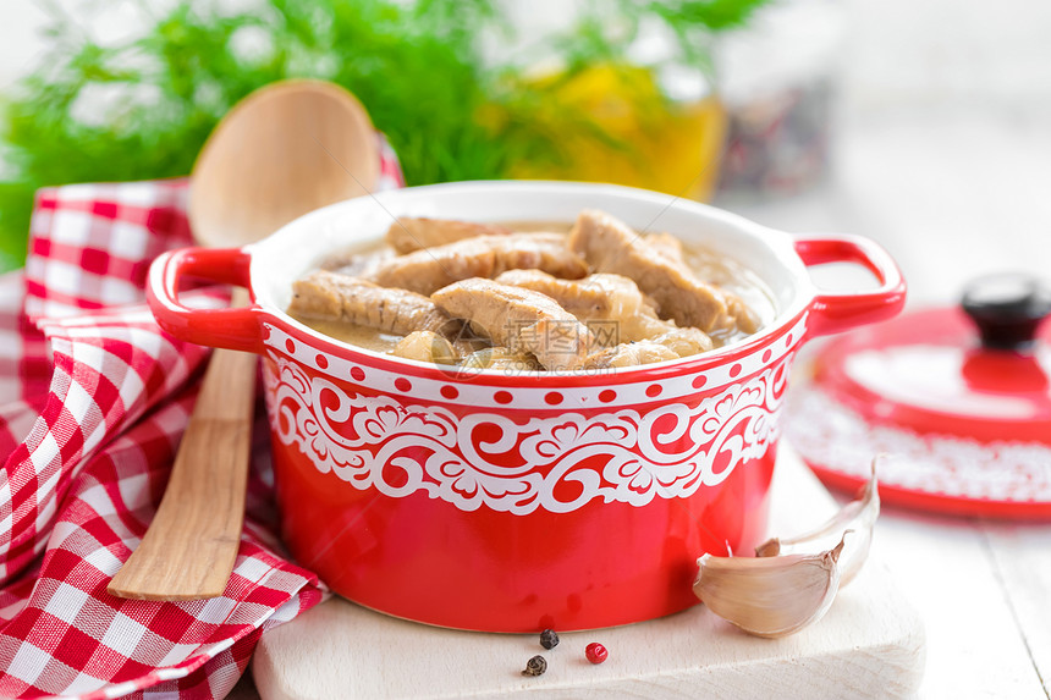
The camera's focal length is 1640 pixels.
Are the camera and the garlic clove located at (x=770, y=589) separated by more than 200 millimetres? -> Yes
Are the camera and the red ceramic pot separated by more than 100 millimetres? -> Yes
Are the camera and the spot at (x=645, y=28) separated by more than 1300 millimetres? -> No
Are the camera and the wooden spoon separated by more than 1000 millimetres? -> No
